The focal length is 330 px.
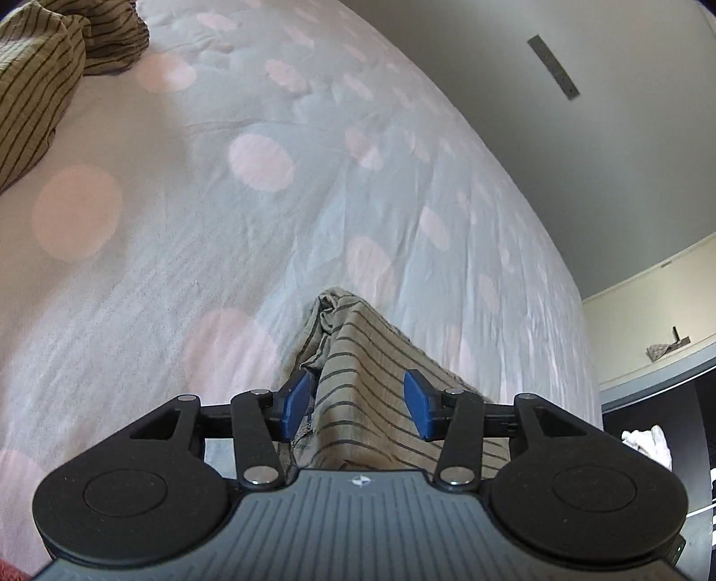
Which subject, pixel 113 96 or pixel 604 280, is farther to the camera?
pixel 604 280

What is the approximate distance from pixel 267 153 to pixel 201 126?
69 mm

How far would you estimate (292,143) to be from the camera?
0.310 metres

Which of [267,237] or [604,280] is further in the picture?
[604,280]

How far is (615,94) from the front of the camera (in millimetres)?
1213

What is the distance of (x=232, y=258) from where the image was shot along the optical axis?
8.82 inches

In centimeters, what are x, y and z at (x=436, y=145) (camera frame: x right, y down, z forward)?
(15.1, -31.0, 61.7)

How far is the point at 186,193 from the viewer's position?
0.687 feet

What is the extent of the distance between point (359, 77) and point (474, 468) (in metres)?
0.617

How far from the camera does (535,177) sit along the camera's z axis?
1.753 metres

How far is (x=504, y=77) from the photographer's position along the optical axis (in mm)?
1408

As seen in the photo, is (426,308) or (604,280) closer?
(426,308)

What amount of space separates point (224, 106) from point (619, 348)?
244.6 centimetres

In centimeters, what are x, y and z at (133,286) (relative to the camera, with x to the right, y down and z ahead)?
(-13.5, -0.7, 16.4)

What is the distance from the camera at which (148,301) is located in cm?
17.1

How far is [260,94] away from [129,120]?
159 mm

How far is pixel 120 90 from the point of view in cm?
18.3

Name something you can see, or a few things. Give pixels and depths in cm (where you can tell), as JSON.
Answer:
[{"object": "pink-dotted bedsheet", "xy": [313, 188], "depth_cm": 30.6}, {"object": "folded striped garment", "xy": [371, 393]}]
